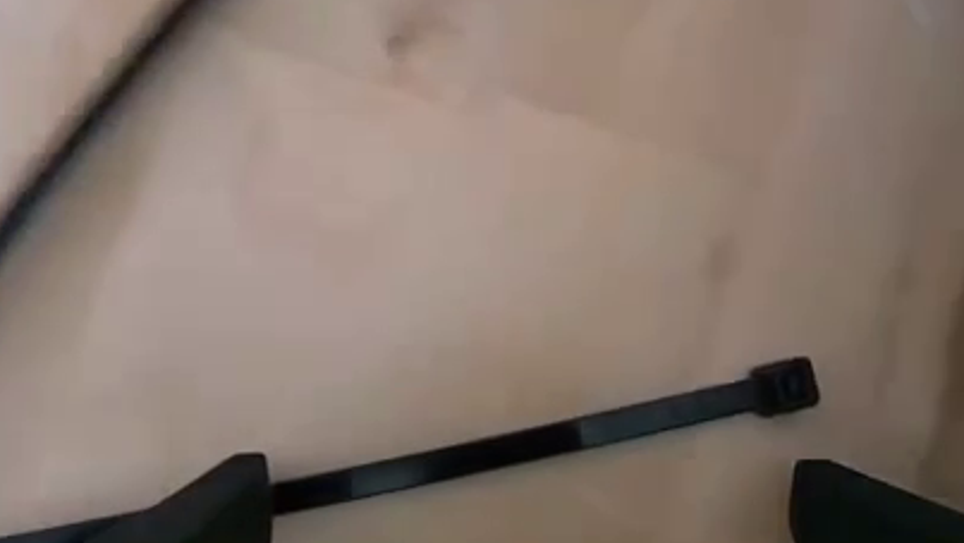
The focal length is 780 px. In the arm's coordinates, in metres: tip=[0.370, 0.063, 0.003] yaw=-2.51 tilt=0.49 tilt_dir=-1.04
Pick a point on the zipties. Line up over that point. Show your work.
Zipties: pixel (539, 438)
Where the gripper would land: (543, 496)
Error right in the image ≈ 0.000 m
Error up in the image ≈ 0.008 m
Image right, in the arm's axes = (cos(yaw), sin(yaw)) = (cos(-2.51), sin(-2.51)) = (-0.807, -0.590)
Image up, in the arm's axes = (-sin(yaw), cos(yaw)) = (0.590, -0.807)
Move = error right · image right + error up · image up = 0.000 · (-0.807, -0.590) + 0.008 · (0.590, -0.807) = (0.005, -0.006) m
New position = tip + move = (0.370, 0.063) + (0.005, -0.006) = (0.375, 0.057) m
Distance to move = √(0.005² + (-0.006)²) = 0.008 m
Lined up before the move (within 0.02 m)? 0.008 < 0.02, so yes
